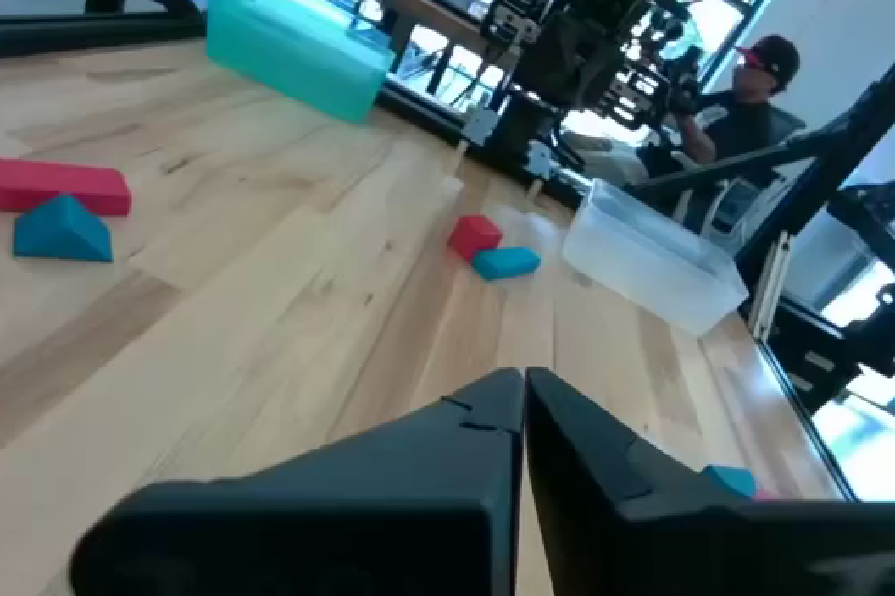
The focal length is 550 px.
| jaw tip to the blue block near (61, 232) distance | 0.27 metres |
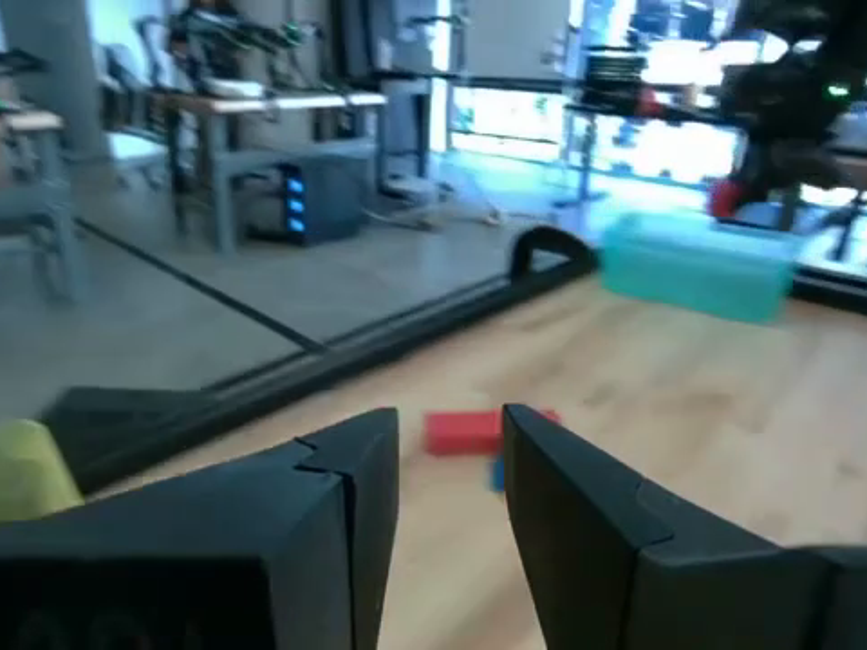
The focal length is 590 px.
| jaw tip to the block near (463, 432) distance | 0.28 metres |
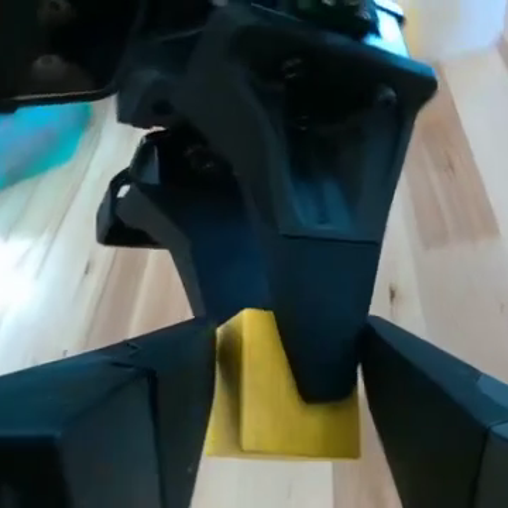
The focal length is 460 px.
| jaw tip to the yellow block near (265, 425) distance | 0.02 metres |
